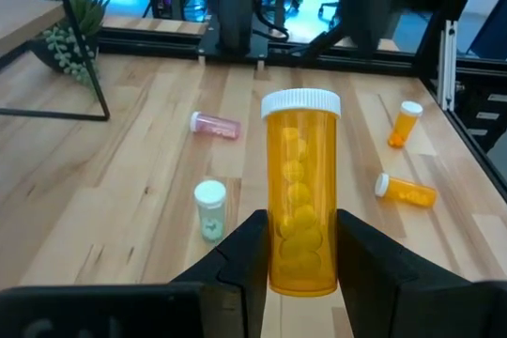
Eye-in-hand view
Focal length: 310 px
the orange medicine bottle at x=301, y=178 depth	94 millimetres
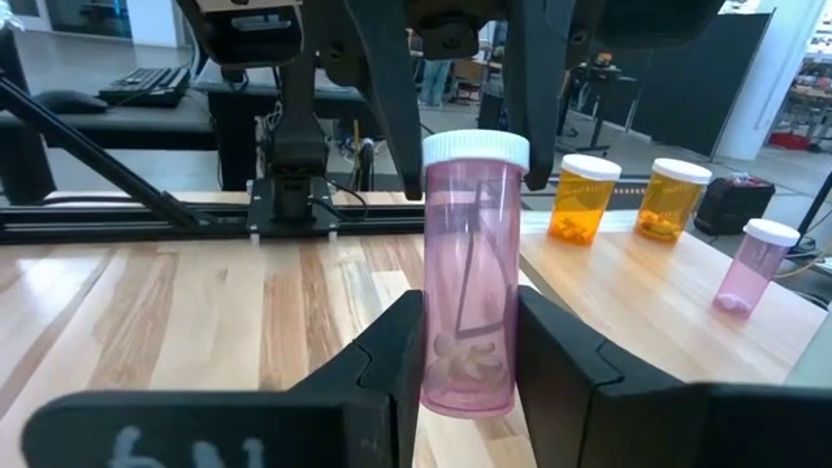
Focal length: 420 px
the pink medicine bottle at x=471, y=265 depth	102 millimetres
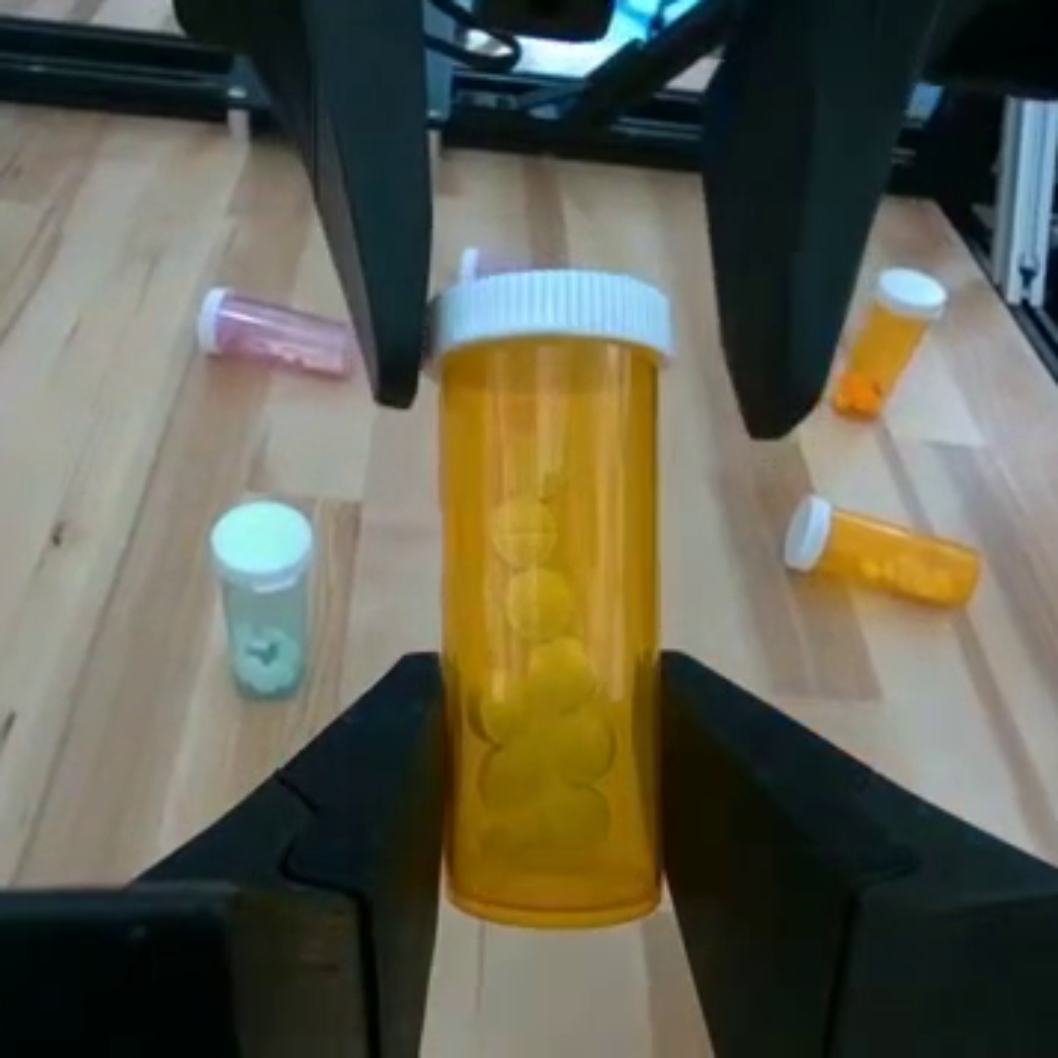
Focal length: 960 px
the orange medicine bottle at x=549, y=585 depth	92 millimetres
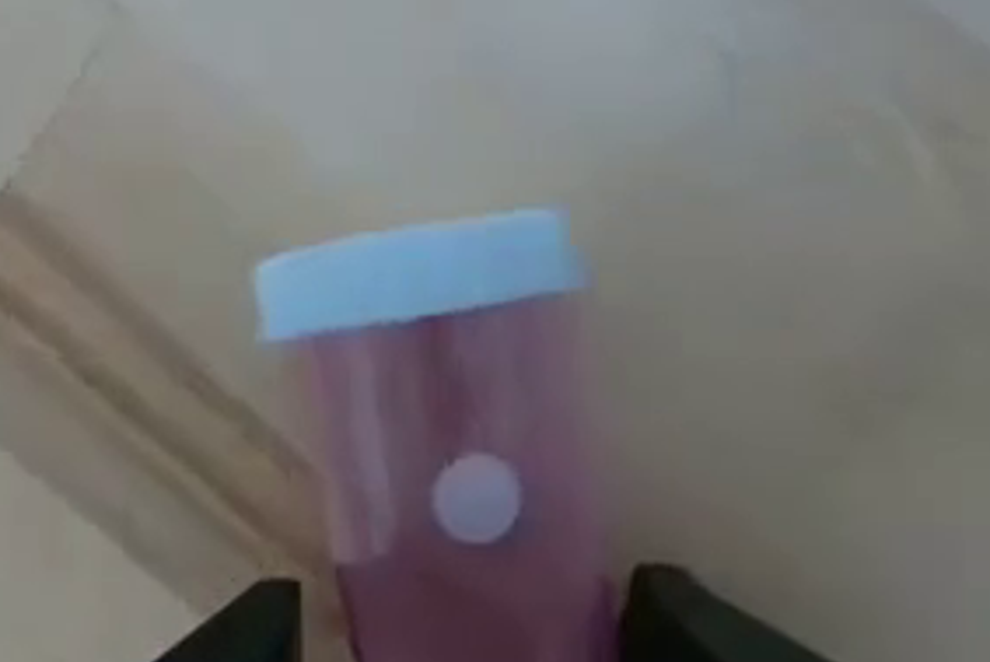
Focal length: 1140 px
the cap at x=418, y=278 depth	90 millimetres
